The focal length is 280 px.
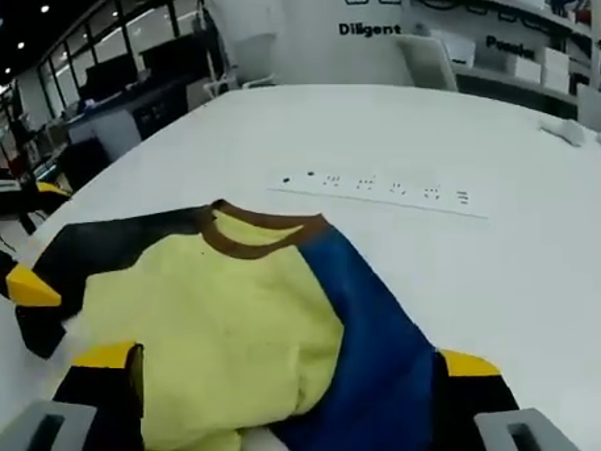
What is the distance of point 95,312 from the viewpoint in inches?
8.57

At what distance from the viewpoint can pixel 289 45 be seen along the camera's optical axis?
6.855 ft

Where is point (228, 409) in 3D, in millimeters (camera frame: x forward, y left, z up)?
(126, 38, -102)

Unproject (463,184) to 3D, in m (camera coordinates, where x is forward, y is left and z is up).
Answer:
(0.320, -0.216, 0.053)

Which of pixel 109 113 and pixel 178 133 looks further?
pixel 109 113

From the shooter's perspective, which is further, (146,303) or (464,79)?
(464,79)

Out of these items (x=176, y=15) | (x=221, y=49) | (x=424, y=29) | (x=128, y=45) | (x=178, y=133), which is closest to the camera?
(x=178, y=133)

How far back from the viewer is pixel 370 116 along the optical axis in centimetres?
53.7

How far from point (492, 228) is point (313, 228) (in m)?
0.201

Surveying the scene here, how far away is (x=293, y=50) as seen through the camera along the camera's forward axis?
2141mm

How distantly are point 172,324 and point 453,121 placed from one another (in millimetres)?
601

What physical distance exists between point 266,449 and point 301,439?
24 mm

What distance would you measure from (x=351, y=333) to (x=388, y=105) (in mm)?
577

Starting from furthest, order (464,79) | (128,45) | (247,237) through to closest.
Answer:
(128,45), (464,79), (247,237)

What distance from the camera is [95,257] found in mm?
280

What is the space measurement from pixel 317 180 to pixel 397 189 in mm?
105

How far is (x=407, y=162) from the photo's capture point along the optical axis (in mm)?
376

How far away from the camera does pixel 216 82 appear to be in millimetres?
2058

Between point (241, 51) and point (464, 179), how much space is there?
216.4 cm

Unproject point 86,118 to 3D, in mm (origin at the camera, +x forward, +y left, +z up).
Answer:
(1707, 1798, 912)

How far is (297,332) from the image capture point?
0.193 meters

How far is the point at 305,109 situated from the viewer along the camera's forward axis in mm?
618
